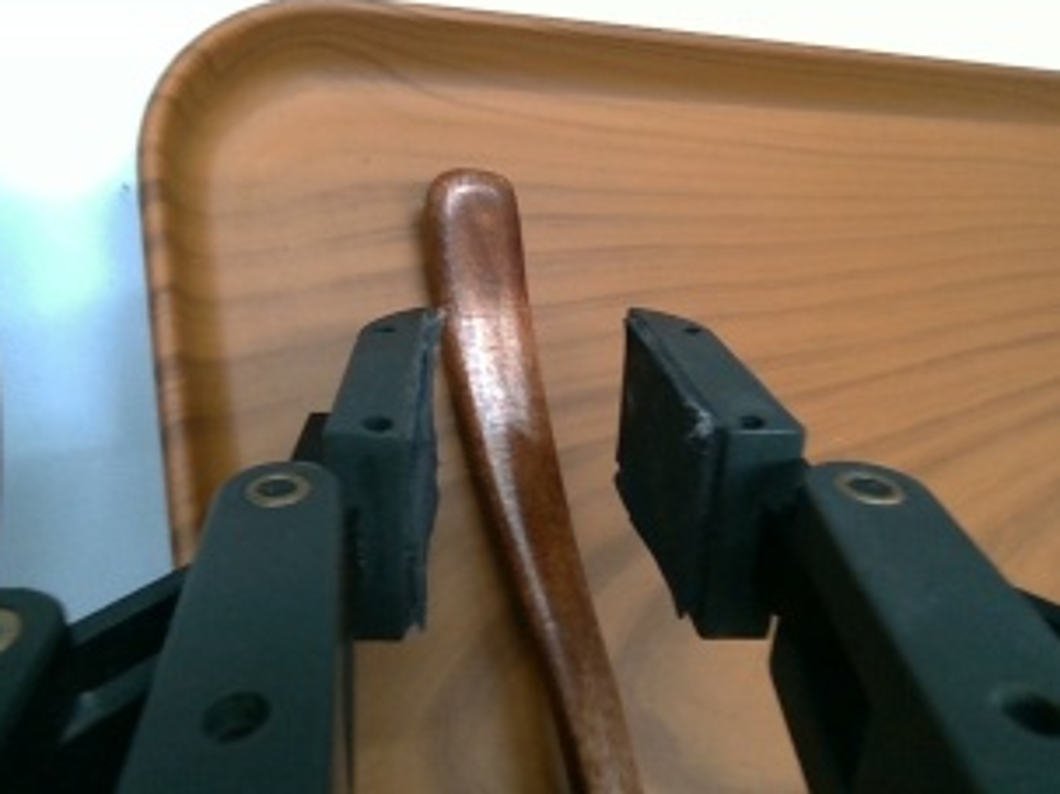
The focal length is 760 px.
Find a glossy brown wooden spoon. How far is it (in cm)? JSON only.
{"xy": [470, 222], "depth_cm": 11.9}
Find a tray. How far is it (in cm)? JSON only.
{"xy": [928, 225], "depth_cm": 17.4}
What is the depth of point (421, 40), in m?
0.13
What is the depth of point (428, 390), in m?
0.09
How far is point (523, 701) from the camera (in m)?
0.10
